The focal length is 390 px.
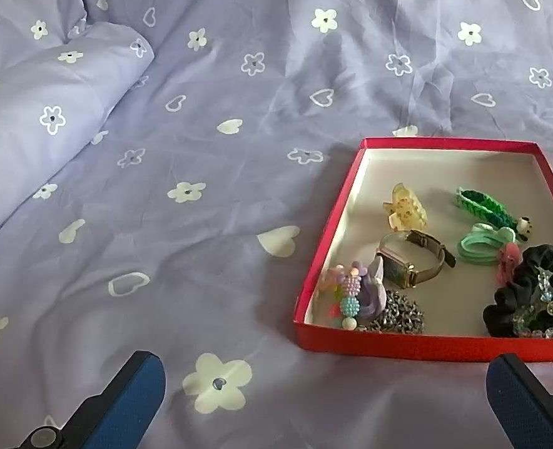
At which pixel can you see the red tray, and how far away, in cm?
(452,346), 19.8 cm

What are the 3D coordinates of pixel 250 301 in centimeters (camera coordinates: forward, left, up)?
(27.9, 2.0, -5.6)

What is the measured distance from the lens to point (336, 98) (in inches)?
21.28

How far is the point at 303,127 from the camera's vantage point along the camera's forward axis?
0.510 m

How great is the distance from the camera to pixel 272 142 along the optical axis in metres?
0.485

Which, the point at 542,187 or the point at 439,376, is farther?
the point at 542,187

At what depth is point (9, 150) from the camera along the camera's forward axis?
0.422 metres

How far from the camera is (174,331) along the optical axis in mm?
259

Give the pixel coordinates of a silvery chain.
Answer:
(400, 318)

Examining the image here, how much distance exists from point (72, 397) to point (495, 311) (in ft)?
0.947

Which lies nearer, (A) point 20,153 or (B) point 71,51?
(A) point 20,153

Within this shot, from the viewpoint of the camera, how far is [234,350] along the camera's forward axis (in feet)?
0.788

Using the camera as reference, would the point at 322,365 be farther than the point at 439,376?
Yes

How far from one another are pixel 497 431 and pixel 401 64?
21.61 inches

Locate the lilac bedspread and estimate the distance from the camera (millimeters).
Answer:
(219, 83), 608 millimeters

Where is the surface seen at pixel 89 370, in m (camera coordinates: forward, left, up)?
(0.239, 0.137, -0.101)

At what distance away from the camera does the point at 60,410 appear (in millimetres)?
212

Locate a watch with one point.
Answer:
[413,260]

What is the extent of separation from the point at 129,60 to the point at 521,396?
0.726 m

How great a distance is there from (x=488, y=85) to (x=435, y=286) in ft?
1.366

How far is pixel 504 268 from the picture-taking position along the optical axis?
25.0 cm
